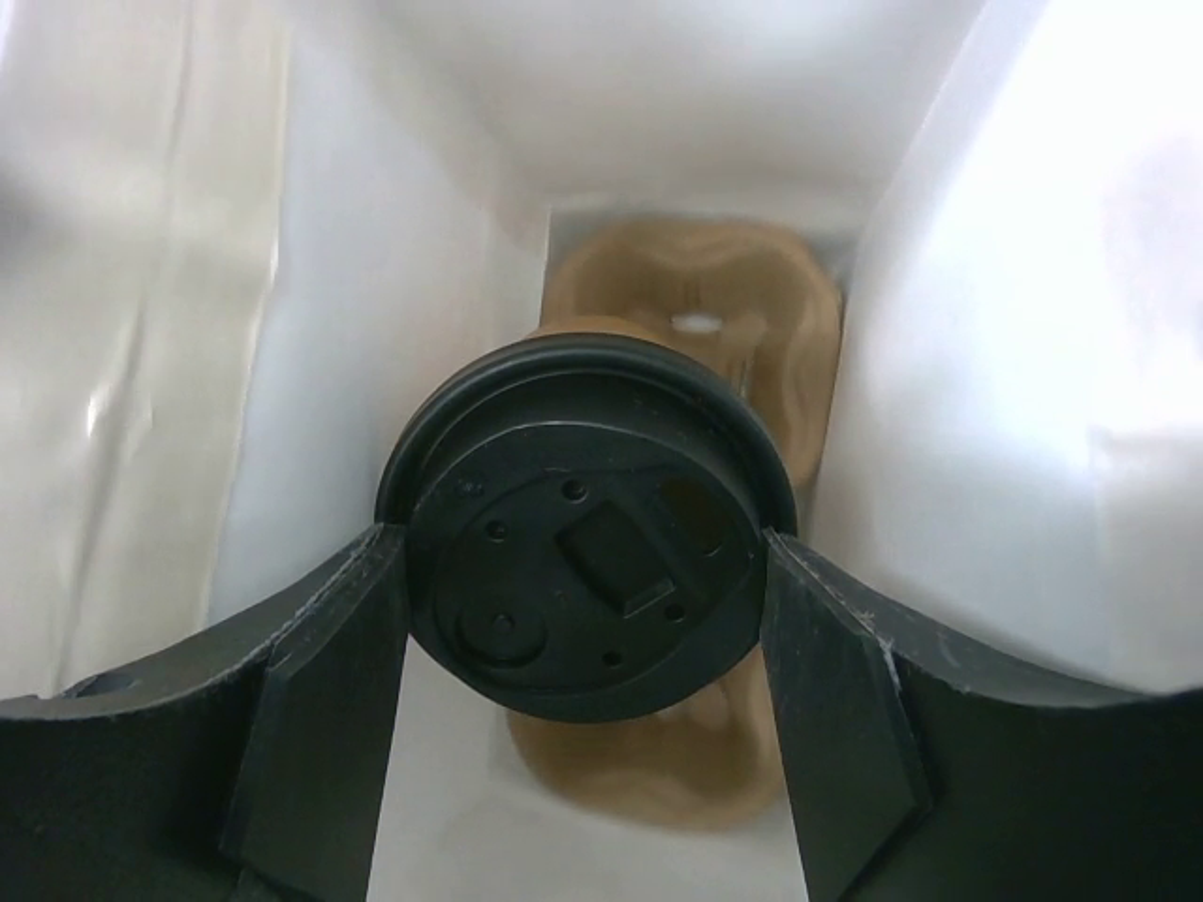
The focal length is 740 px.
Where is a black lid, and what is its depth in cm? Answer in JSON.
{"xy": [587, 489], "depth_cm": 13.7}
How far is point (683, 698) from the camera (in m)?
0.154
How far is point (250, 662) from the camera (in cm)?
8.0
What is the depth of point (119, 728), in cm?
5.6
